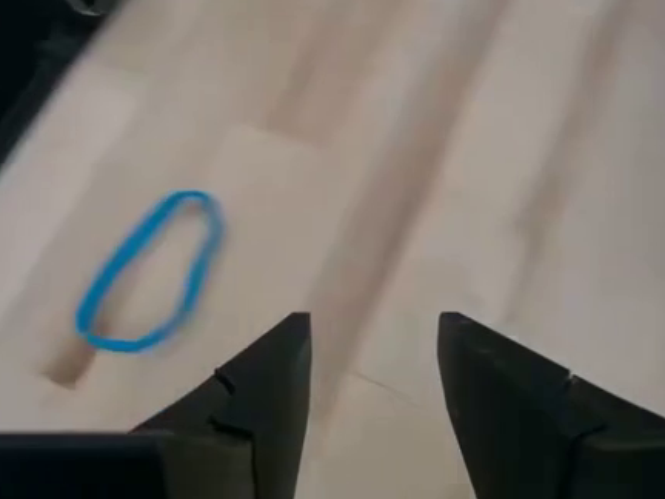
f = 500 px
Query: Which is farther out, the point at column 464, row 334 or the point at column 621, row 131?
Result: The point at column 621, row 131.
Query: Measure the point at column 167, row 25 to the point at column 621, row 131, straight line.
Result: Approx. 21.6 centimetres.
Query: Depth of the point at column 31, row 57 from the viewer?
Result: Approx. 25.1 centimetres.
Query: Could you estimate how far the point at column 491, row 34 is from the camera?
Result: Approx. 22.3 centimetres.
Query: what depth is the point at column 517, row 20 at
Result: Approx. 22.4 centimetres.
Query: What's the camera depth reading for the point at column 167, row 25?
Result: Approx. 24.8 centimetres.
Query: Compute the norm of the vector from the point at column 517, row 20 to the point at column 74, row 105.
Result: Approx. 21.2 centimetres.
